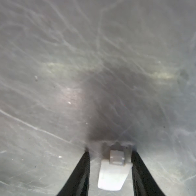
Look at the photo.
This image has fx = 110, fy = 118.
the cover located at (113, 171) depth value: 0.098 m
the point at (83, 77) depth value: 0.064 m
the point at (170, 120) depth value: 0.071 m
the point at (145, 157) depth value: 0.094 m
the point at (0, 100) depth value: 0.080 m
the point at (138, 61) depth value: 0.055 m
